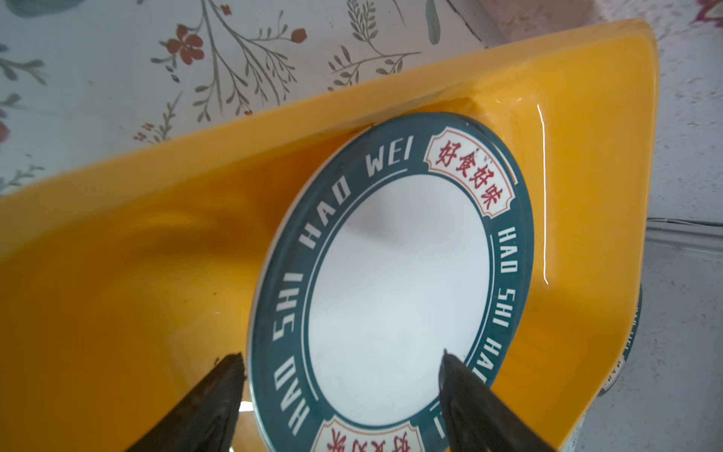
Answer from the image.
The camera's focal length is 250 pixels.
the shallow rectangular yellow-orange plastic bin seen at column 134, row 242 or the plate seen at column 397, row 267 nearest fingertips: the plate
